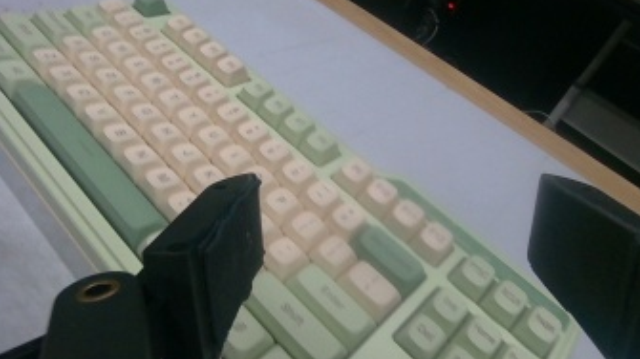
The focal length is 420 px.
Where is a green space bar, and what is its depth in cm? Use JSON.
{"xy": [104, 182], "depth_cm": 18.7}
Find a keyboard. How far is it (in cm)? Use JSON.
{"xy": [394, 325], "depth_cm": 18.4}
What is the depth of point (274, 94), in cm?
26.1
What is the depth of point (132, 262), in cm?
17.2
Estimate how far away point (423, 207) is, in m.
0.241
